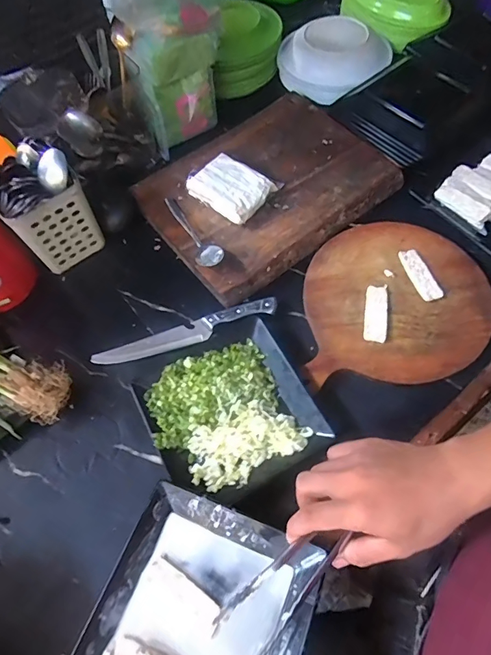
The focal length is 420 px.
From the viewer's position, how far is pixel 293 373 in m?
0.538

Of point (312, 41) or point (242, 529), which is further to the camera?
point (312, 41)

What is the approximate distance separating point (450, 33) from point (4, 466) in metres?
1.010

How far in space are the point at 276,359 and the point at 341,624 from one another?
1.145 feet

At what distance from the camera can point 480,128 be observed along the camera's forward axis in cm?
71.4

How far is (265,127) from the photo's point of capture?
2.400 ft

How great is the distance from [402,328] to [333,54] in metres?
0.569

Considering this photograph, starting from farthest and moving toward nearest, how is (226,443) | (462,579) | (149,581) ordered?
1. (226,443)
2. (149,581)
3. (462,579)

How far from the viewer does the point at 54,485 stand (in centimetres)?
52.2

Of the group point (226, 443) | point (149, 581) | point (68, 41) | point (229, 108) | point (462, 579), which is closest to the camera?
point (462, 579)

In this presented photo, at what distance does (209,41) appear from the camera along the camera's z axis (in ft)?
2.265

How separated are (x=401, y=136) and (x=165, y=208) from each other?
0.397m

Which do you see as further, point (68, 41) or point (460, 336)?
point (68, 41)

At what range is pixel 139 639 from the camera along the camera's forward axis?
0.397 m

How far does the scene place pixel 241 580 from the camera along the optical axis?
1.386ft

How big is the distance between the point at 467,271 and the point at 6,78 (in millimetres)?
700

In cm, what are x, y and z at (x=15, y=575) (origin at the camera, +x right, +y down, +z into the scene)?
(-26.5, 28.6, 48.2)

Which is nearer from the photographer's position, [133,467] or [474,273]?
[133,467]

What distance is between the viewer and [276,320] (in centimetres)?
59.0

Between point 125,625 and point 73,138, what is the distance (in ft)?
2.184

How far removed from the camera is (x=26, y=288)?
0.627 meters

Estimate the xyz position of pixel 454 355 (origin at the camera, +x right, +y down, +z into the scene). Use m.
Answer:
(0.275, 0.036, 0.550)

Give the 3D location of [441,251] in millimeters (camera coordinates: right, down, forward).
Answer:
(291, -112, 618)
